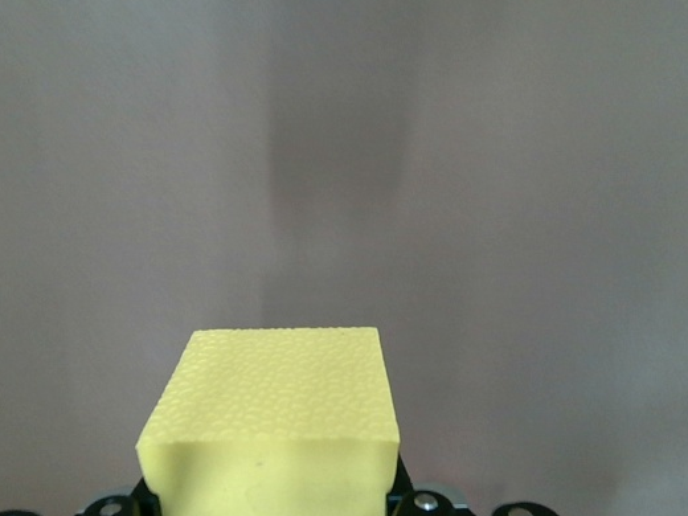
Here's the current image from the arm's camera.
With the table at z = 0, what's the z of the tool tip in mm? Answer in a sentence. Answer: To bring its tips level with the table, the hand must descend 127 millimetres.
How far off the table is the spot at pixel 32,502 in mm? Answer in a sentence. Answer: Measured up from the table, the spot at pixel 32,502 is at 0 millimetres.
